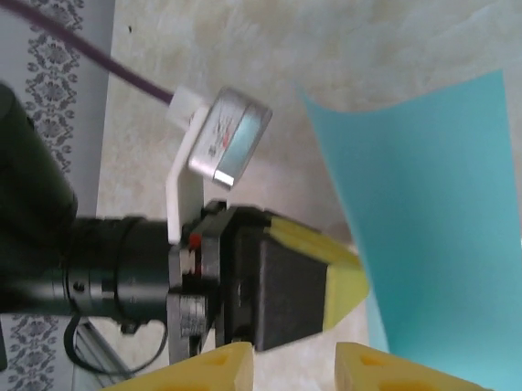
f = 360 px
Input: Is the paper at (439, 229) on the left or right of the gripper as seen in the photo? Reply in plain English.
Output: For alignment with the paper at (439, 229), the direction of travel is right.
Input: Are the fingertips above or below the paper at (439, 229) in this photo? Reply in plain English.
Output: The fingertips appear below the paper at (439, 229) in the photo.
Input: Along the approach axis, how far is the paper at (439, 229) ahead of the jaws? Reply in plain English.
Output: The approach-axis offset between the TCP and the paper at (439, 229) is 12.6 cm.
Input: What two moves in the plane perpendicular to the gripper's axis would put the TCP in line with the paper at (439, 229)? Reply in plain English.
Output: In the gripper's frame, pointing the fingers straight at the paper at (439, 229) calls for a shift of 8.9 cm right and 2.6 cm down.
